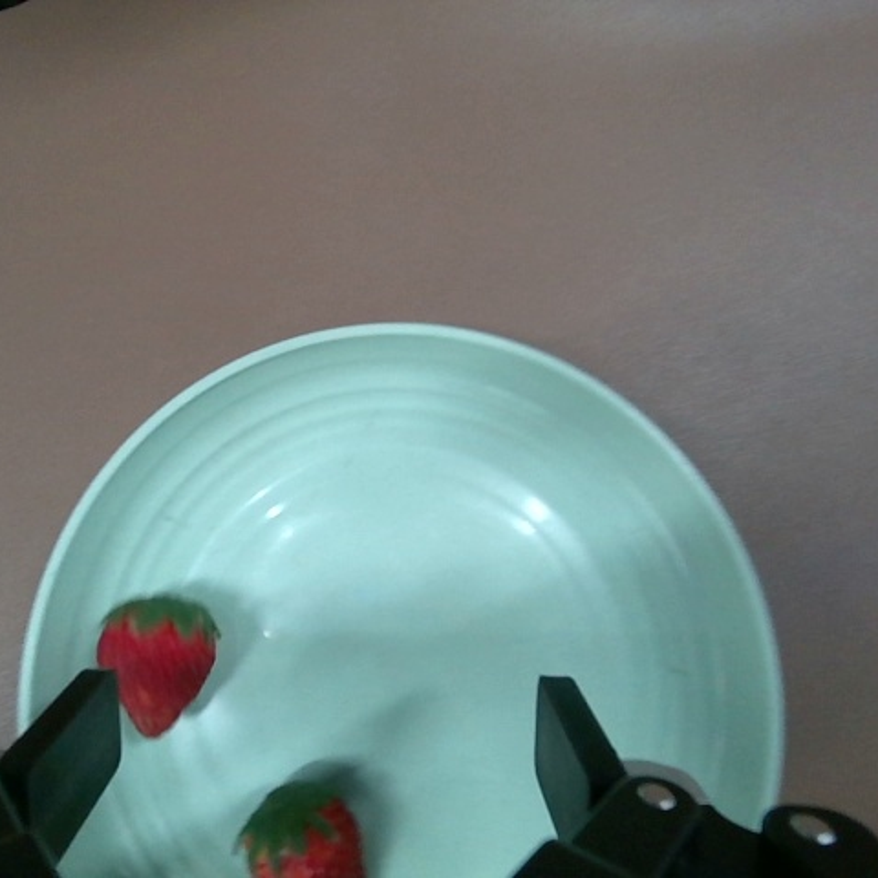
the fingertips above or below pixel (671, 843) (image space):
above
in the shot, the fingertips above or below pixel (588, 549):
below
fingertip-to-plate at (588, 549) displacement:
7.4 centimeters right, 2.8 centimeters up and 4.7 centimeters forward
